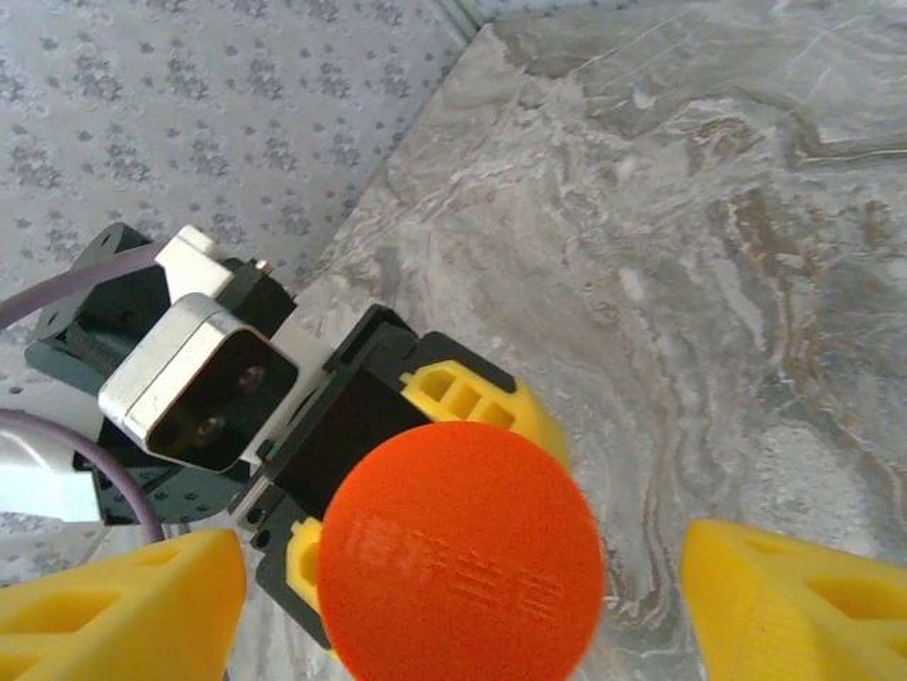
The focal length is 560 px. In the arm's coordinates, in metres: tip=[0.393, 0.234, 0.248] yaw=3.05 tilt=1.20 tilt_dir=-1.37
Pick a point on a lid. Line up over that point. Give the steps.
Lid: at (459, 546)
Where the gripper would land: (461, 550)
Gap right in the picture ~ -0.001 m
Gap up in the picture ~ 0.001 m
Picture right, in the arm's axes = (cos(yaw), sin(yaw)) = (cos(3.05), sin(3.05)) = (-0.996, 0.091)
Picture up, in the arm's axes = (-sin(yaw), cos(yaw)) = (-0.091, -0.996)
Move = gap right * picture right + gap up * picture up = -0.001 * (-0.996, 0.091) + 0.001 * (-0.091, -0.996) = (0.001, -0.001) m
Target = tip + move = (0.393, 0.234) + (0.001, -0.001) = (0.394, 0.233) m
Length of the move = sqrt(0.001**2 + (-0.001)**2) = 0.001 m
Lined up before moving (within 0.02 m)? 0.001 < 0.02, so yes
